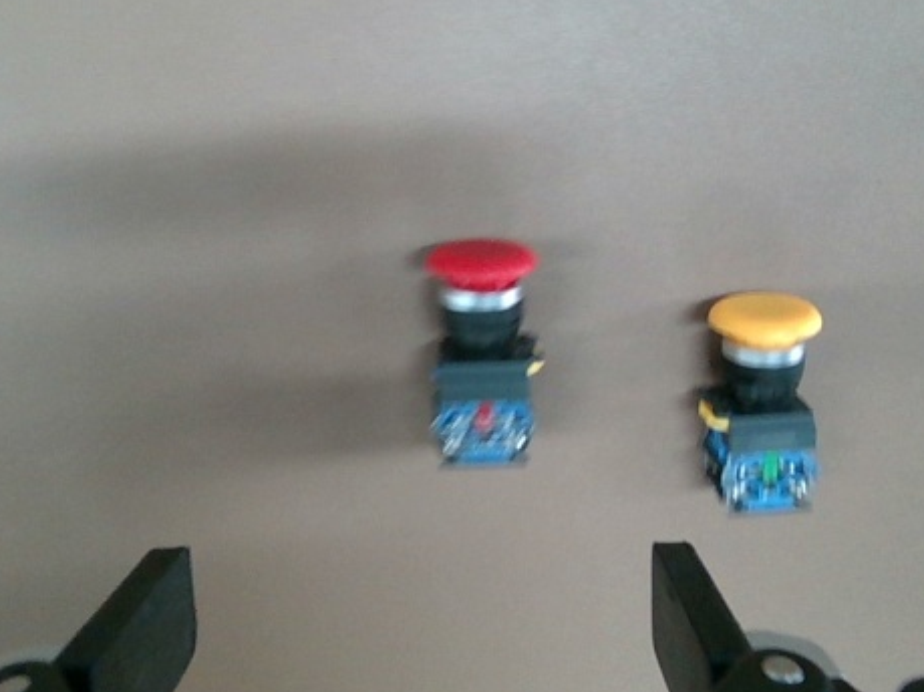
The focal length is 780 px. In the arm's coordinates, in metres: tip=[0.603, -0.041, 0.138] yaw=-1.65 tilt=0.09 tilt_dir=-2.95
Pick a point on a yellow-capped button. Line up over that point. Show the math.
Yellow-capped button: at (757, 320)
Going straight down, the gripper lands at: (431, 383)
Gap right in the image ≈ 0.115 m
Gap up in the image ≈ 0.019 m
Image right, in the arm's axes = (cos(yaw), sin(yaw)) = (cos(-1.65), sin(-1.65)) = (-0.079, -0.997)
Image up, in the arm's axes = (-sin(yaw), cos(yaw)) = (0.997, -0.079)
Move = gap right · image right + gap up · image up = 0.115 · (-0.079, -0.997) + 0.019 · (0.997, -0.079) = (0.010, -0.116) m
New position = tip + move = (0.603, -0.041) + (0.010, -0.116) = (0.613, -0.157) m
Distance to move = √(0.010² + (-0.116)²) = 0.116 m
Lined up to begin with (within 0.02 m)? 0.116 ≥ 0.02, so no
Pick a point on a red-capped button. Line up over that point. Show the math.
Red-capped button: at (476, 262)
Going straight down, the gripper lands at: (431, 383)
Gap right in the image ≈ 0.016 m
Gap up in the image ≈ 0.042 m
Image right, in the arm's axes = (cos(yaw), sin(yaw)) = (cos(-1.65), sin(-1.65)) = (-0.079, -0.997)
Image up, in the arm's axes = (-sin(yaw), cos(yaw)) = (0.997, -0.079)
Move = gap right · image right + gap up · image up = 0.016 · (-0.079, -0.997) + 0.042 · (0.997, -0.079) = (0.041, -0.019) m
New position = tip + move = (0.603, -0.041) + (0.041, -0.019) = (0.644, -0.060) m
Distance to move = √(0.041² + (-0.019)²) = 0.045 m
Lined up to begin with (within 0.02 m)? 0.045 ≥ 0.02, so no
